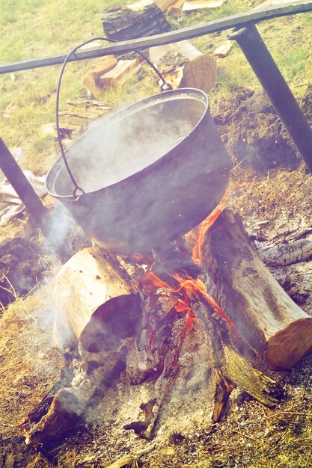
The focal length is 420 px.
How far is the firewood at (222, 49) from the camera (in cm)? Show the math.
Opposite edges: (214, 55), (232, 41)
Real size ≈ 38.3 cm
Size in the image = √((232 − 214)² + (55 − 41)²) = 23 px
Depth = focal length × real size / size in the image = 420 × 38.3 / 23 = 699.4 cm
